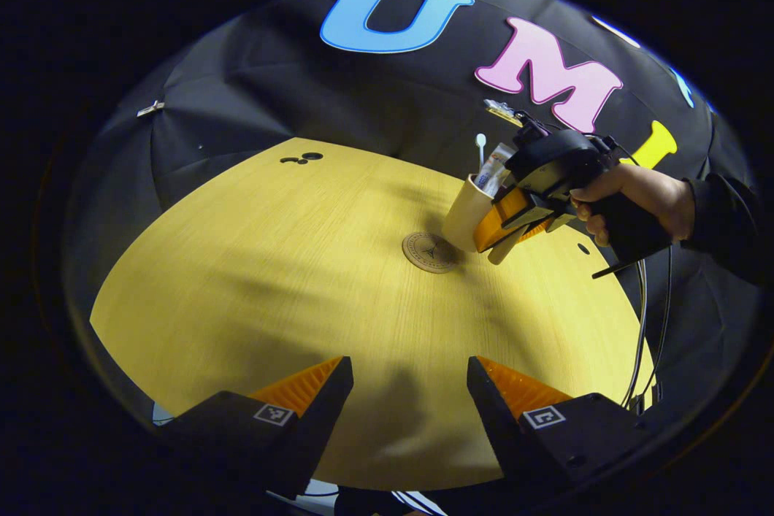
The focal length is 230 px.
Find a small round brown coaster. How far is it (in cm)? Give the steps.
Pixel: (427, 251)
Edge pixels: (402, 243), (460, 263)
Span in pixels = √((460 − 402)² + (263 − 243)²) = 61 px
Real span ≈ 10.0 cm
Depth = focal length × real span ÷ span in pixels = 230 × 10.0 ÷ 61 = 37.7 cm
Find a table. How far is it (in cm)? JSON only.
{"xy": [275, 282], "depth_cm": 23.9}
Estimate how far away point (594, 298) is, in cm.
43.9
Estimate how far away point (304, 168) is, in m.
0.444
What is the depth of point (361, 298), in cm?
26.7
